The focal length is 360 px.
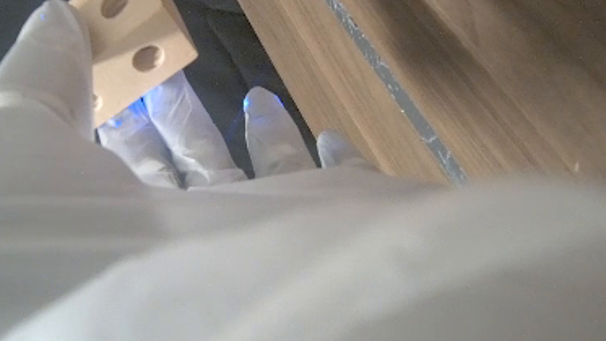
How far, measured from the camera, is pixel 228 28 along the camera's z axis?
1.919ft

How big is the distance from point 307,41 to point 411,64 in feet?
0.536

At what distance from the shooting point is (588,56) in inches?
5.51

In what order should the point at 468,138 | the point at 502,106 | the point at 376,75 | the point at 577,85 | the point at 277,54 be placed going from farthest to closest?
the point at 277,54 → the point at 376,75 → the point at 468,138 → the point at 502,106 → the point at 577,85

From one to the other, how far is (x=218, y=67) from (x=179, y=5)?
0.481 feet

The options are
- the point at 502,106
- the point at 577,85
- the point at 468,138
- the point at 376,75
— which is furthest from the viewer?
the point at 376,75

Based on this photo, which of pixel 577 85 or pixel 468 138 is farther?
pixel 468 138

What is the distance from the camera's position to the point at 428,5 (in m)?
0.194

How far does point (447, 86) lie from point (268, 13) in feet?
0.991

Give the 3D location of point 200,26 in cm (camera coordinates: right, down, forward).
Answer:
(-17.6, -22.7, 58.8)

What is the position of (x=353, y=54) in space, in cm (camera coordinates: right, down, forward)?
(3.5, -8.2, 29.1)

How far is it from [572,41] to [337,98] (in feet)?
0.773

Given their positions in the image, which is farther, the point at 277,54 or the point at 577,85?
the point at 277,54

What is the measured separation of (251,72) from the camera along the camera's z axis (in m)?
0.561

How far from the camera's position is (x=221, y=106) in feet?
1.798

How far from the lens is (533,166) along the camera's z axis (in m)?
0.186

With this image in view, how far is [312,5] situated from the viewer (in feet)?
1.047

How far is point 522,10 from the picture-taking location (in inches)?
5.99

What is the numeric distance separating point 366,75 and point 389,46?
1.93 inches

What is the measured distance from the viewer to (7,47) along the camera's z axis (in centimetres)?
59.6

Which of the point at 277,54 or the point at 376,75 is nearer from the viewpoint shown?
the point at 376,75

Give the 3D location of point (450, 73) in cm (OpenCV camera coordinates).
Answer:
(7.1, -4.5, 20.4)

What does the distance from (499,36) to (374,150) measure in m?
0.183
